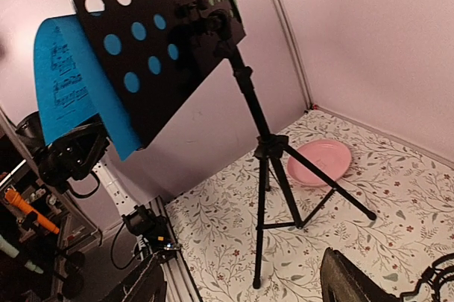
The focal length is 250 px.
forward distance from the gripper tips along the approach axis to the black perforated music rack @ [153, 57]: 21.1 centimetres
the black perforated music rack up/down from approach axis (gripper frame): up by 5.7 centimetres
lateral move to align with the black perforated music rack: left by 9.5 centimetres
